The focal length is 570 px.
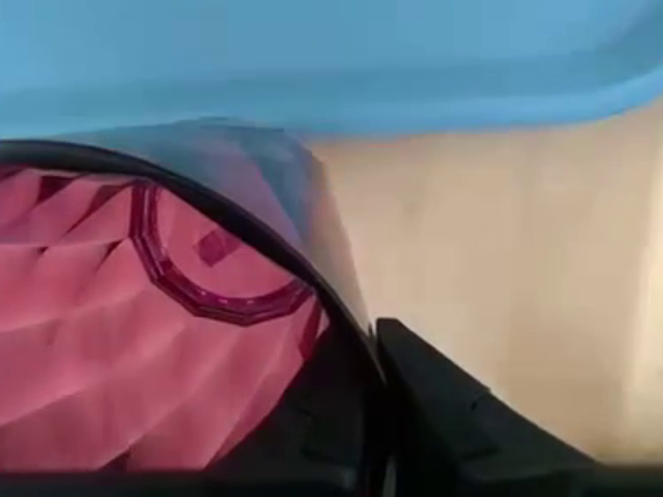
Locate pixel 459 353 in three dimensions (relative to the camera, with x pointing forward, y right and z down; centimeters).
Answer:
(26.6, 5.9, 4.9)

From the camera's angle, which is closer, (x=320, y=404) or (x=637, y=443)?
(x=320, y=404)

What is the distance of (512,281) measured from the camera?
0.251 metres

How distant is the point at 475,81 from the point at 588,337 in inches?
5.06

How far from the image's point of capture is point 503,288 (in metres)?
0.252

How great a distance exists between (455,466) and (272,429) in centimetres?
2.0

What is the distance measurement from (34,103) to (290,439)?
21.6 cm

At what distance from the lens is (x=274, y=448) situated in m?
0.060

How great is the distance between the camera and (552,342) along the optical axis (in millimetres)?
262

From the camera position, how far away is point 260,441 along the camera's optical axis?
62mm

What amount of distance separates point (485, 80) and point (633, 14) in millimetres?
54

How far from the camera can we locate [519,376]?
0.887ft

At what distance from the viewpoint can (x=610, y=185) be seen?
0.232 metres

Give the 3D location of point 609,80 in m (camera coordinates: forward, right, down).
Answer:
(0.206, 0.099, -0.060)

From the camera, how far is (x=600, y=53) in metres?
0.208

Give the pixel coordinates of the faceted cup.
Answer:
(50, 342)

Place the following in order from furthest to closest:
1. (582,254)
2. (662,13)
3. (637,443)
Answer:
(637,443)
(582,254)
(662,13)

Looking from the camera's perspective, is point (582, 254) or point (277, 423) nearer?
point (277, 423)
